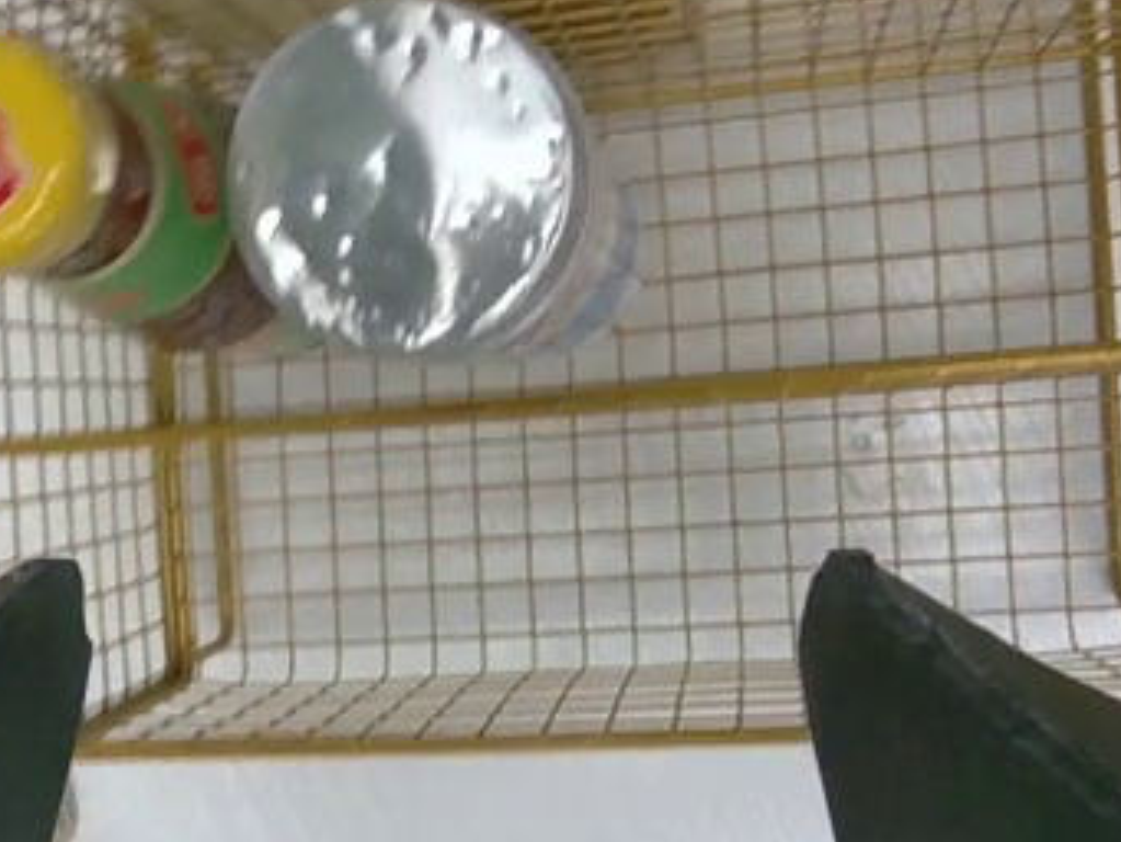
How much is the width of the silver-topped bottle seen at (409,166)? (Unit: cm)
5.9
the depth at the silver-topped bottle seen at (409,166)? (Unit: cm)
21.9
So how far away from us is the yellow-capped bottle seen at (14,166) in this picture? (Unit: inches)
7.4
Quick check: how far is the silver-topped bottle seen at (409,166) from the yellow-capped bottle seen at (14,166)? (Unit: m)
0.060
